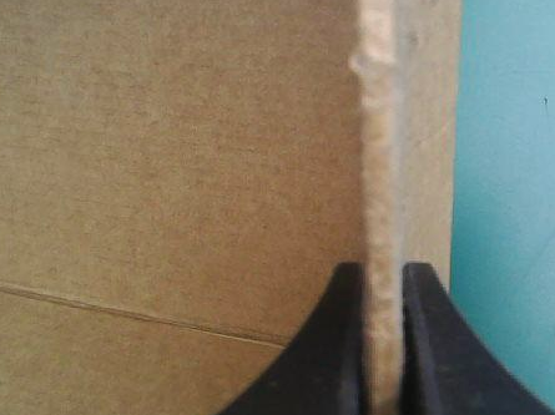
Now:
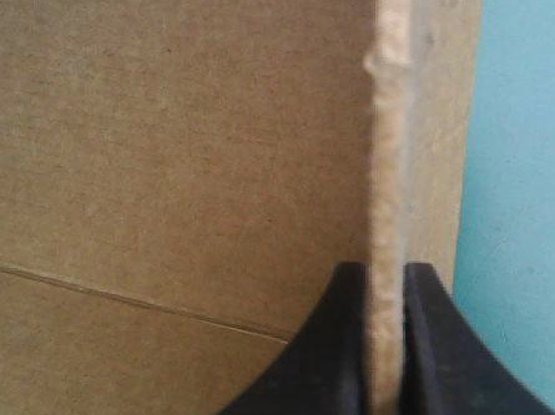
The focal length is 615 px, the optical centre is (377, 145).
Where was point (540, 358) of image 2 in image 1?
hidden
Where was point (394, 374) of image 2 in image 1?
moved
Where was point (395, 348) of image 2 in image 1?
moved
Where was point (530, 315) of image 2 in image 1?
hidden
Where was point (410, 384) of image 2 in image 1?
on the gripper
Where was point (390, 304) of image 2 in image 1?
moved
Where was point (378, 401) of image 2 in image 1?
moved
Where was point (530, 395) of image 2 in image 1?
on the gripper
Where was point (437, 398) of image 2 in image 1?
on the gripper
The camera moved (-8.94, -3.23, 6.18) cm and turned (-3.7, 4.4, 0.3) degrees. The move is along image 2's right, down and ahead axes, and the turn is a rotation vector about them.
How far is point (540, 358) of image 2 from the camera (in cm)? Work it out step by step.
In image 1: hidden, so can't triangulate
Depth by eye ≈ 33.0 cm
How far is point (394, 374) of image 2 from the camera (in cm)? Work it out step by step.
In image 1: it moved, so can't triangulate
Depth by eye ≈ 10.1 cm
